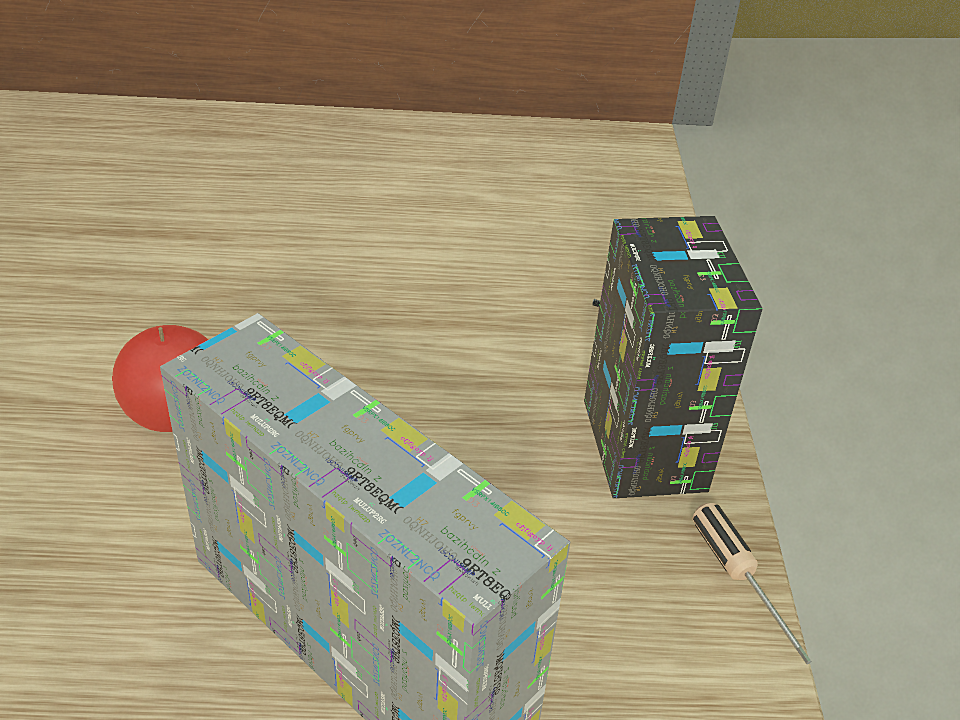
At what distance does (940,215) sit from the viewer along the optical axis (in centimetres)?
248.9

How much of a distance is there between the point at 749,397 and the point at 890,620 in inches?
19.66

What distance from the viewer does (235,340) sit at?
0.560 m

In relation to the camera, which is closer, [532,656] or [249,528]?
[532,656]

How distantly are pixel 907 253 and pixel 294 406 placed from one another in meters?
2.126

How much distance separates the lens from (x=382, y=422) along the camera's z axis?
1.709ft

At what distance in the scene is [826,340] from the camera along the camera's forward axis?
83.72 inches

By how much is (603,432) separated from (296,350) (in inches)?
9.71

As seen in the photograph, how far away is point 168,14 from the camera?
3.481 ft

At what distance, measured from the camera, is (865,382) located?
6.689 ft

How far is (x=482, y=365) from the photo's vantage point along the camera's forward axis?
2.609 ft

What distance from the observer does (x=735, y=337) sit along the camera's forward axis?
62.0 centimetres

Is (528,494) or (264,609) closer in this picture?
(264,609)

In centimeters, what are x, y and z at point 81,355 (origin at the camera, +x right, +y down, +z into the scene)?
(-28.9, -0.3, 78.0)

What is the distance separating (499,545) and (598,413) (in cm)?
27.5

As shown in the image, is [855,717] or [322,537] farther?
[855,717]

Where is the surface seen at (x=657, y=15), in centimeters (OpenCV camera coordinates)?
(17.5, -34.0, 105.9)

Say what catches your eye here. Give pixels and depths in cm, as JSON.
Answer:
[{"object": "screwdriver", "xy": [736, 557], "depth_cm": 65.1}]
